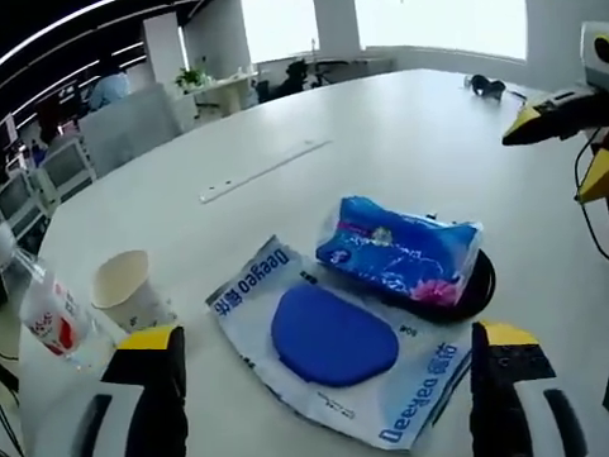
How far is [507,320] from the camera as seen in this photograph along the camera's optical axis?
176 mm

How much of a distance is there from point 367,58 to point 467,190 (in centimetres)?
250.2

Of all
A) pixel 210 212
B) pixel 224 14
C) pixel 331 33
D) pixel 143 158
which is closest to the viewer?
pixel 210 212

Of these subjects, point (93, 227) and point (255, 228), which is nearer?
point (255, 228)

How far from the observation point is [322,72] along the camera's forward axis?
255.5cm

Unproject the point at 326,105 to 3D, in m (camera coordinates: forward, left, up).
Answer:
(0.831, -0.069, 0.411)

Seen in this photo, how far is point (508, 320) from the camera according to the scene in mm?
176

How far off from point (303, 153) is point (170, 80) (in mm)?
5528

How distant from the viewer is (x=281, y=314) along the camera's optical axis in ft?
0.73

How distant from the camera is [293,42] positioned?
3023mm

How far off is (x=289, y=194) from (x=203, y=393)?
29.5 cm

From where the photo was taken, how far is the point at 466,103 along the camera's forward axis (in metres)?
0.72

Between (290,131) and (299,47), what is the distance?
126.11 inches

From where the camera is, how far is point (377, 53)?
89.44 inches

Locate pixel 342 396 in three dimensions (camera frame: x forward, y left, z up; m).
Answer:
(0.160, -0.025, -0.118)

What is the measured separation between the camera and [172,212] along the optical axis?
42.4cm

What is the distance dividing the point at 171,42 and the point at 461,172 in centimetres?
602.3

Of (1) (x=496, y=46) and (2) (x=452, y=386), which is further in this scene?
(1) (x=496, y=46)

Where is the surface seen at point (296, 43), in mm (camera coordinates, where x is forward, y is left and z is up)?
(2993, 137, 2478)

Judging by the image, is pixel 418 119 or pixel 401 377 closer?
pixel 401 377

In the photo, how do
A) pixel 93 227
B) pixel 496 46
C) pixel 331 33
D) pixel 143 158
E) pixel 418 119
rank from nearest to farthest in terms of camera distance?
pixel 93 227
pixel 418 119
pixel 143 158
pixel 496 46
pixel 331 33

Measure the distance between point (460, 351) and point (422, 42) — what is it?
2707 mm

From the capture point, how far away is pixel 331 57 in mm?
2686
